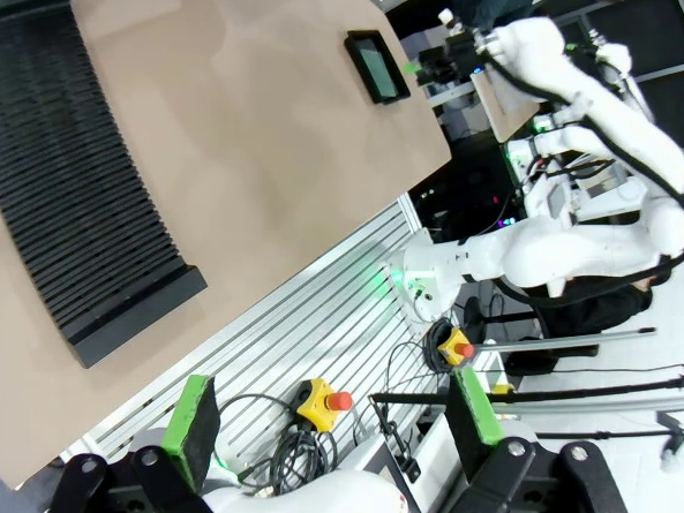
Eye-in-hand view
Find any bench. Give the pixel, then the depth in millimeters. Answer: (255,142), 641 millimeters
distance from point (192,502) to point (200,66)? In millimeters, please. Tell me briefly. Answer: Roughly 643 millimeters.
